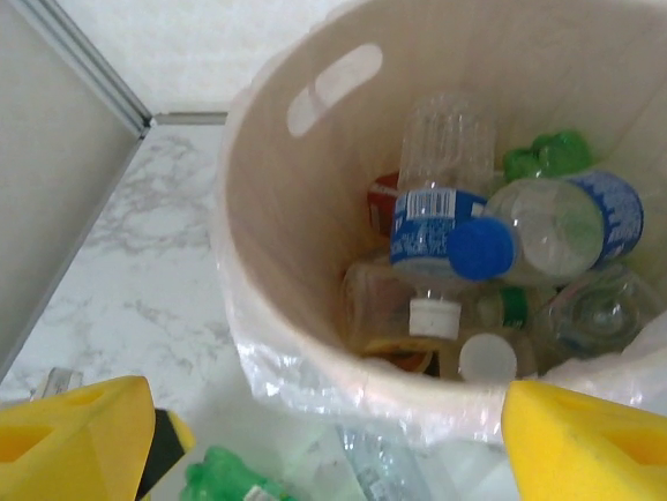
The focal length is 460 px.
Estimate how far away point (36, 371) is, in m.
0.611
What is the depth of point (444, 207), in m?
0.274
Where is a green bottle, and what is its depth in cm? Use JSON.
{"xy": [562, 154], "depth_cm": 32.6}
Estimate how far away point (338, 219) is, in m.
0.388
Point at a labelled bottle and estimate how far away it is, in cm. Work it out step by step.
Pixel: (547, 230)
Edges: (560, 178), (566, 282)
Size in the image = √((566 - 560)² + (282 - 178)²) = 104 px
Real size ≈ 5.7 cm
Depth = focal length · real size / size in the image = 460 · 5.7 / 104 = 25.2 cm
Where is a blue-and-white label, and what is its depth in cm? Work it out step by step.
Pixel: (614, 195)
Edges: (597, 171), (625, 253)
Size in the image = √((625 - 597)² + (253 - 171)²) = 87 px
Real size ≈ 4.9 cm
Depth = focal length · real size / size in the image = 460 · 4.9 / 87 = 25.9 cm
